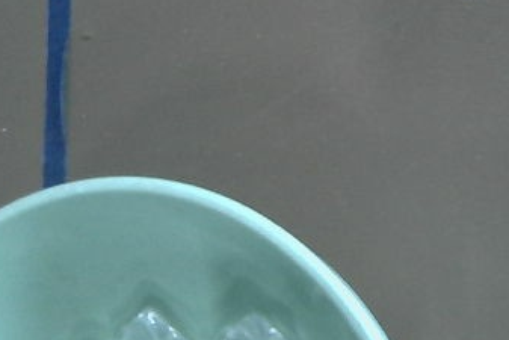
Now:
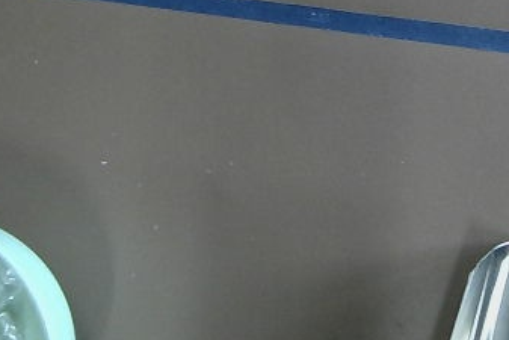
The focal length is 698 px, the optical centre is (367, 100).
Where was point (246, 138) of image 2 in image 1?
out of view
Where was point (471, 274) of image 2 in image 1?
out of view
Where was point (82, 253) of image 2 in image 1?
out of view
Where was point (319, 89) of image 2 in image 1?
out of view
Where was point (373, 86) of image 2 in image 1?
out of view
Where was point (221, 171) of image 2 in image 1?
out of view
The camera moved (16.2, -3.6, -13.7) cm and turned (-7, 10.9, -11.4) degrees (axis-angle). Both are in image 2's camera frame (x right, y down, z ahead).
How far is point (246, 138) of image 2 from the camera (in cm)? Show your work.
Same point in image 1: out of view, so can't triangulate
Estimated depth: about 33.5 cm
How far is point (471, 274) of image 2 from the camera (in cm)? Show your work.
Same point in image 1: out of view, so can't triangulate
Estimated depth: about 31.9 cm
